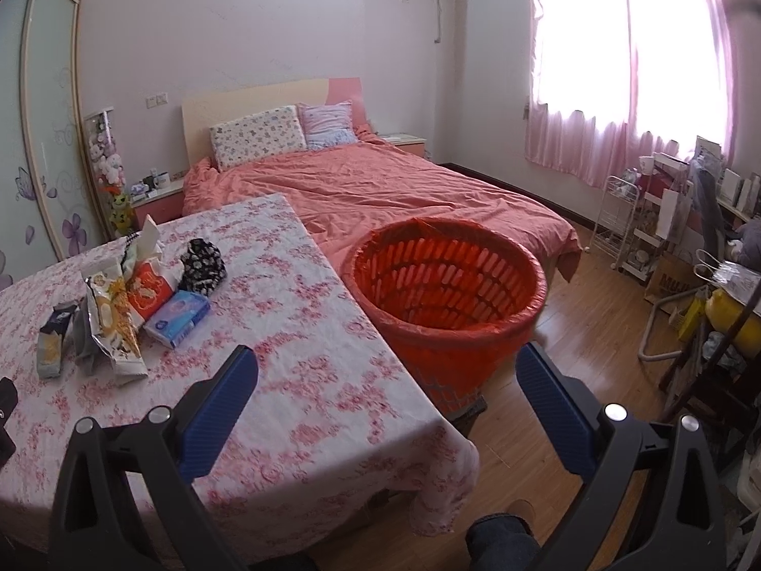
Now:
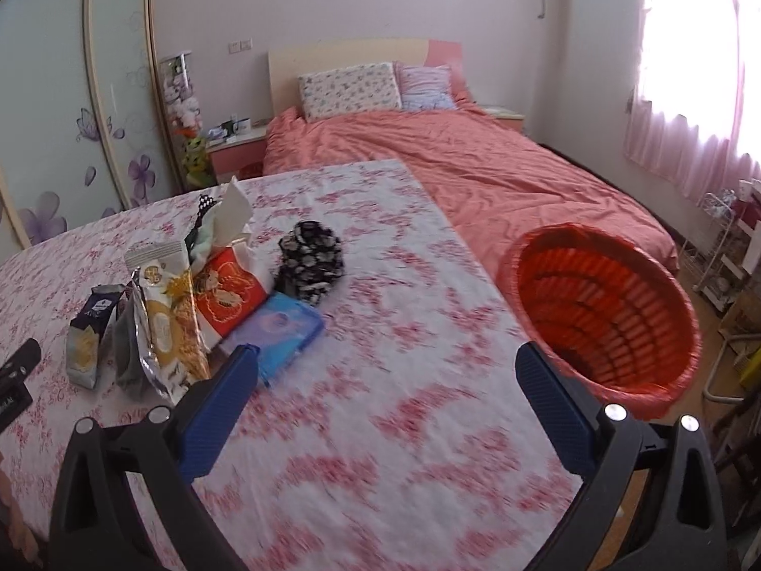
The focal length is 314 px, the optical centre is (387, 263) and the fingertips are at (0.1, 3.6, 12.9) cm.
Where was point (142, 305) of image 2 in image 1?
[93, 300]
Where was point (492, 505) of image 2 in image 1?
[316, 406]
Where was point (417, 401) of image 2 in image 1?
[266, 343]
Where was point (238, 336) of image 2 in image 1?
[155, 317]
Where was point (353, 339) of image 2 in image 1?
[229, 313]
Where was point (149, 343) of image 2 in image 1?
[98, 323]
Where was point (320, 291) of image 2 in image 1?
[208, 286]
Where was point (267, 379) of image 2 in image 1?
[173, 342]
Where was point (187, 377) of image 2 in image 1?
[122, 343]
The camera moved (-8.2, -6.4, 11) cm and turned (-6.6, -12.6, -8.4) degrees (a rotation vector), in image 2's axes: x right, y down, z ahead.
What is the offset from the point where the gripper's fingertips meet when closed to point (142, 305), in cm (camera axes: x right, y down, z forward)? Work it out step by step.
Match in image 1: (93, 300)
Lens distortion: too large to triangulate
Depth by eye ~ 17.7 cm
Right of the camera ~ -18.1 cm
Down from the camera ~ 3.1 cm
From the fingertips = (right, down, depth) - fingertips = (-18.1, 3.1, 17.7) - (0.1, 3.6, 12.9) = (-18.2, -0.5, 4.8) cm
Is that point where the fingertips would close? no
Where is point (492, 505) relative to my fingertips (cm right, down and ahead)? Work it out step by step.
Match in image 1: (316, 406)
Lens distortion: too large to triangulate
Depth by eye ~ 13.8 cm
Right of the camera ~ 6.3 cm
Down from the camera ~ 14.5 cm
From the fingertips = (right, down, depth) - fingertips = (6.3, 14.5, 13.8) - (0.1, 3.6, 12.9) = (6.2, 10.9, 0.9) cm
Is that point where the fingertips would close? no
